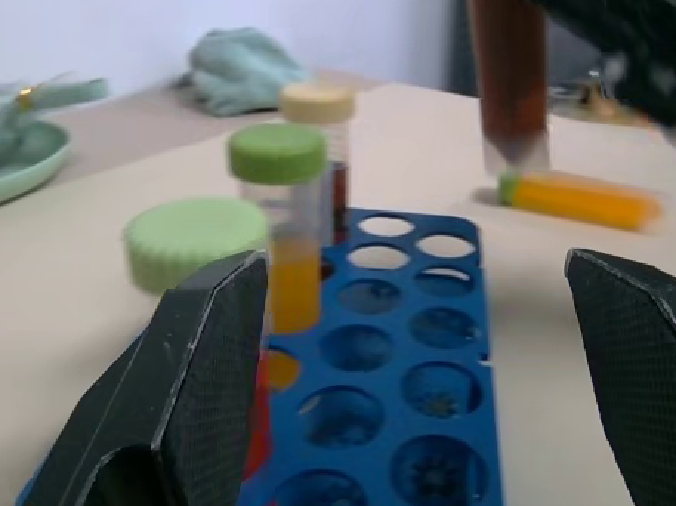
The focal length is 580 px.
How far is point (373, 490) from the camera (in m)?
0.160
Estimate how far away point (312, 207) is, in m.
0.203
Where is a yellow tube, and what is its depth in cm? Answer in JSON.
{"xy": [579, 198], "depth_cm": 40.8}
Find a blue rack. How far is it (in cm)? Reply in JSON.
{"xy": [385, 477], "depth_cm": 16.4}
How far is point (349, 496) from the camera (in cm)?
16.3
